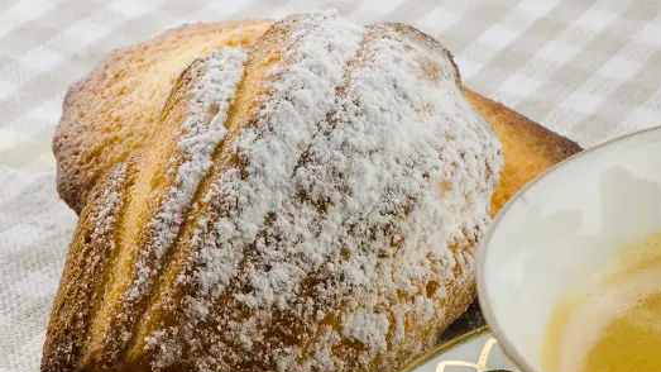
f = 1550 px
Tell me the distance from the viewpoint to the golden brown pastry near column 156, row 70.
[1] 10.7 cm
[2] 23.0 cm
[3] 49.3 cm
[4] 105.6 cm
[2]
I'd like to know which is nearer the camera: point column 99, row 103 or point column 163, row 290.
[1] point column 99, row 103
[2] point column 163, row 290
[2]
I need to know if point column 13, row 311 is closer than 40 cm to the camera.
[1] No
[2] Yes
[2]
is the camera less than 16 cm away from point column 547, row 80
[1] No
[2] Yes
[1]
How far is point column 163, row 290 away from the golden brown pastry near column 156, row 70?
[1] 3.8 cm
[2] 5.9 cm
[2]
